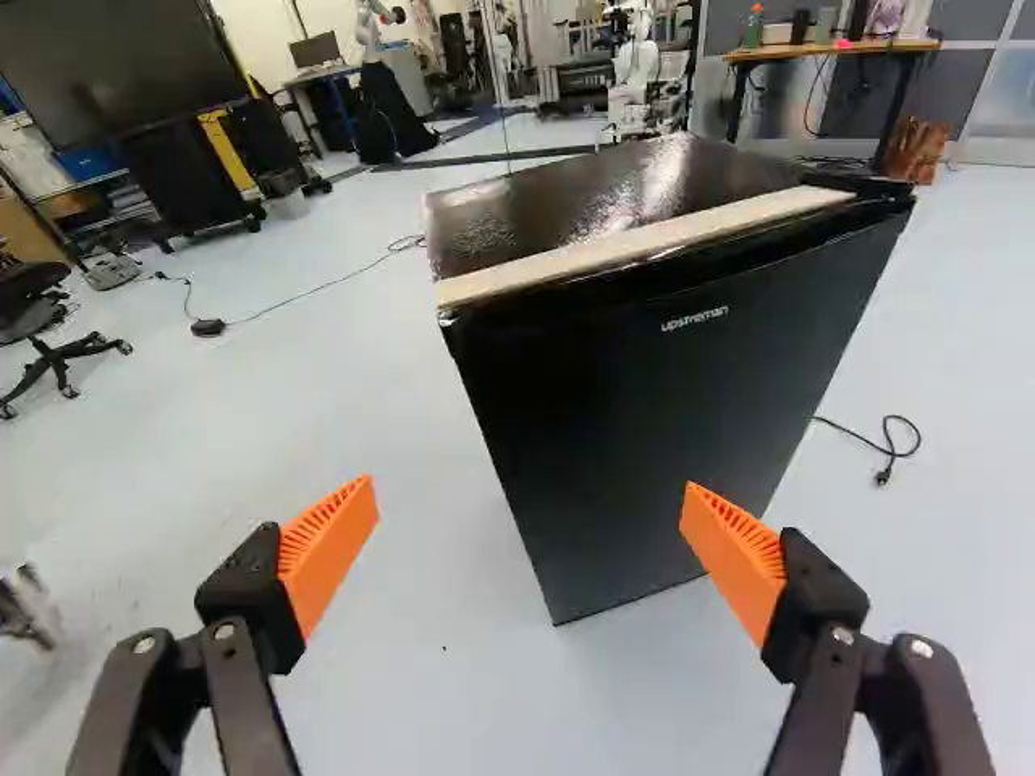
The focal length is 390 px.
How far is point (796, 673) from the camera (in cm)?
10.0
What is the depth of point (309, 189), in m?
3.99
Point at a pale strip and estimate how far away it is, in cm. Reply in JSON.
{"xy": [647, 249], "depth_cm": 36.3}
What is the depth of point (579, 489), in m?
0.52
